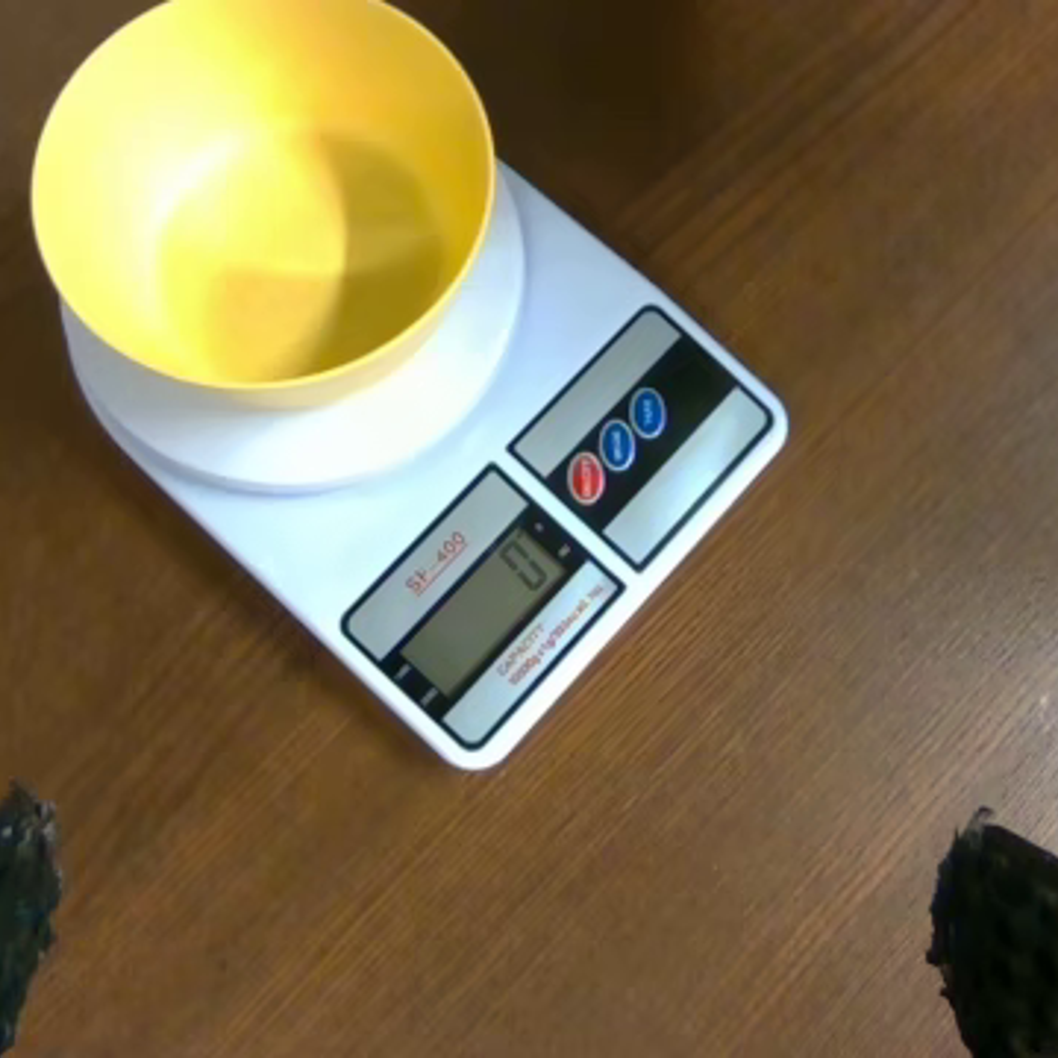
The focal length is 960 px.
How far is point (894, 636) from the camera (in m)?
0.302
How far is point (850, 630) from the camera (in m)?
0.303
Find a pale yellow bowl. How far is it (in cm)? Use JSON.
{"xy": [263, 171], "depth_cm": 29.4}
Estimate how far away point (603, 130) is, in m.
0.346
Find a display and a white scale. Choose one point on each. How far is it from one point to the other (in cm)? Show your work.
Display: pixel (518, 574), depth ≈ 28.8 cm
White scale: pixel (465, 512), depth ≈ 28.9 cm
Difference across the image ≈ 2.4 cm
Depth difference = 28.9 - 28.8 = 0.1 cm
Straight-line distance = √(difference across the image² + depth difference²) = √(2.4² + 0.1²) = 2.4 cm
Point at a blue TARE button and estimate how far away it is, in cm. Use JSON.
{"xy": [648, 407], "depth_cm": 30.0}
